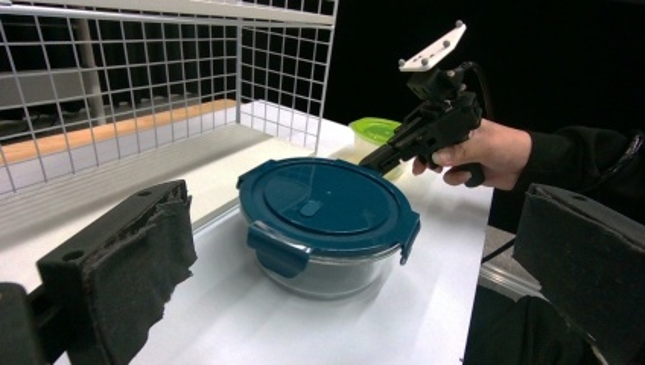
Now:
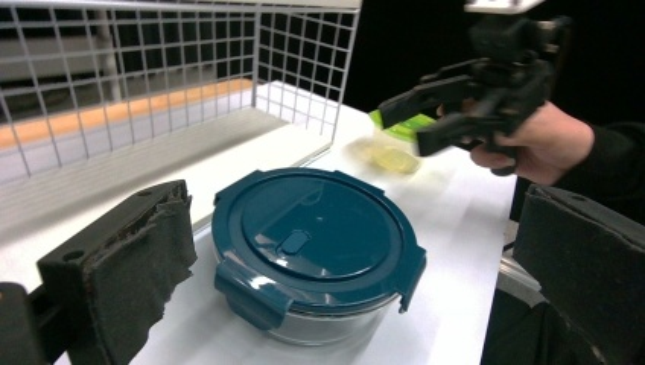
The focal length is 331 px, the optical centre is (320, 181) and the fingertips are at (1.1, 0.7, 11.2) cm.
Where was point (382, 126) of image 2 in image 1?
[363, 135]
